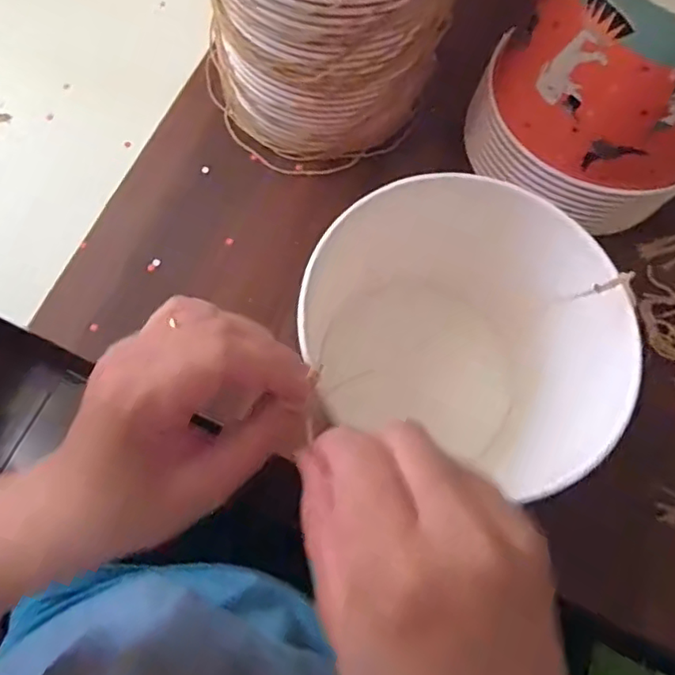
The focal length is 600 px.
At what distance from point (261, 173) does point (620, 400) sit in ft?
0.973

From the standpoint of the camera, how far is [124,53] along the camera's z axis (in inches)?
24.14

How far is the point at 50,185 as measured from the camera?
0.517 meters

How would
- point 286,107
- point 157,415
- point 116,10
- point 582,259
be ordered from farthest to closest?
point 116,10, point 286,107, point 582,259, point 157,415

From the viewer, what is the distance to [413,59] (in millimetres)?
397

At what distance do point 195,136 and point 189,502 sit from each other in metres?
0.319

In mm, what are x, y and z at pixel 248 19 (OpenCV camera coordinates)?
(-58, -206, 350)

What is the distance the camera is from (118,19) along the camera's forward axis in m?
0.598

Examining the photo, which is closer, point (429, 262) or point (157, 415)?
point (157, 415)

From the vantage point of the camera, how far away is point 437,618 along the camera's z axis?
190 mm

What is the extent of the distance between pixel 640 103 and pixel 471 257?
129 millimetres

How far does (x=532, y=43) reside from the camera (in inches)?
14.37

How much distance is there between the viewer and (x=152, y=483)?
0.239 meters

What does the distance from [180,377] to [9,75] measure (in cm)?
44.2

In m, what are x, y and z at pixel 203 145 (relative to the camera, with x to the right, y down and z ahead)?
(-0.111, -0.159, 0.463)

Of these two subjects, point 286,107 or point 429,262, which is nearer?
point 429,262

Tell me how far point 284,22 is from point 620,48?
19.1 cm

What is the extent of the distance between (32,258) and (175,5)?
1.123 ft

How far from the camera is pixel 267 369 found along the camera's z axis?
9.56 inches

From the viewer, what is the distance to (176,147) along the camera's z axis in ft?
1.510

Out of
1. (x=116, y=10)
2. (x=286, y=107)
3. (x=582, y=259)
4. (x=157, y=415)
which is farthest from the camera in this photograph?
(x=116, y=10)

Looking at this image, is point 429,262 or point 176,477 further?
point 429,262

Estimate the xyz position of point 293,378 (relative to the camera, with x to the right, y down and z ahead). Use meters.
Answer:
(-0.019, 0.014, 0.254)
